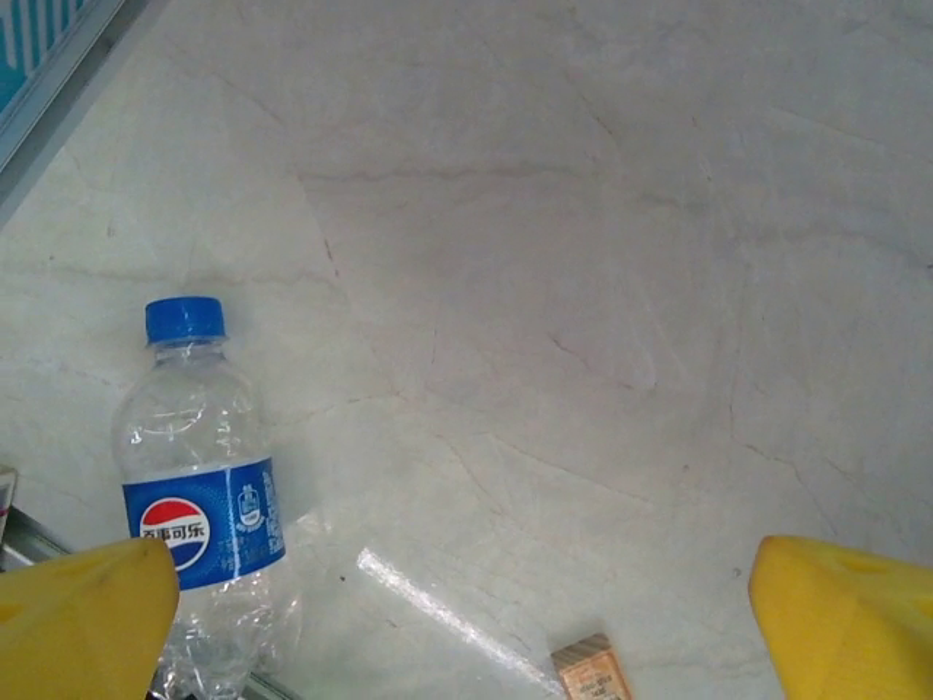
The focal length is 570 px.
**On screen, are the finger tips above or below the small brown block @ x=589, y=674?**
above

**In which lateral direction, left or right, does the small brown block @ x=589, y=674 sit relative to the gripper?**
right

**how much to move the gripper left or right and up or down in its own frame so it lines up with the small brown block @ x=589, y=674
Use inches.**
right 2.4 / down 7.0

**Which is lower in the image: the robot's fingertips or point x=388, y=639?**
point x=388, y=639

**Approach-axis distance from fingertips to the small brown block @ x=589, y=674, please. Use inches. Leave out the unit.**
4.1

